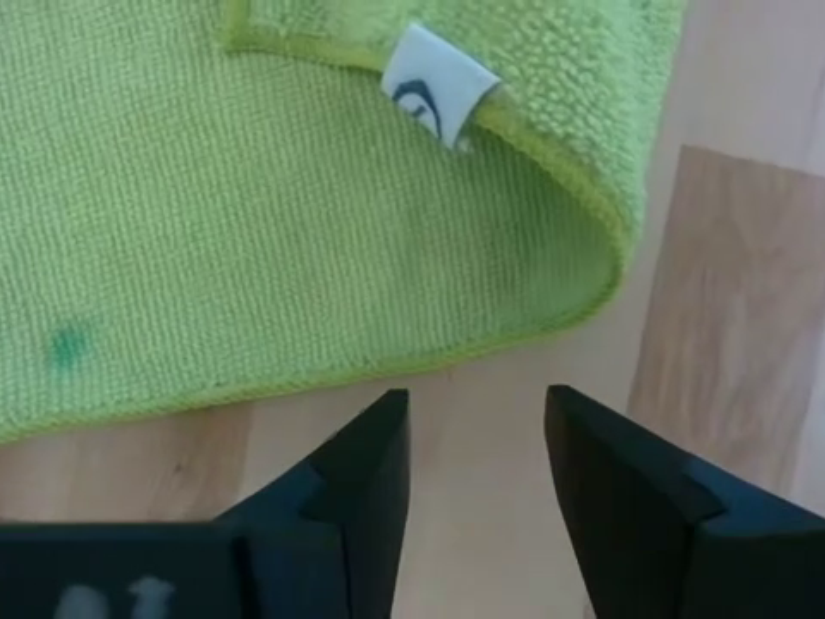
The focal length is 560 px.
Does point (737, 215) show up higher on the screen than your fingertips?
Yes.
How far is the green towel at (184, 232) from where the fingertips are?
The gap is 7 centimetres.
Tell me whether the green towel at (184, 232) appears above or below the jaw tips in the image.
In the image, the green towel at (184, 232) is above the jaw tips.
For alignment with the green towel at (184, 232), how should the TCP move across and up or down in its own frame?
The gripper should go 6 centimetres to the left and 3 centimetres up.
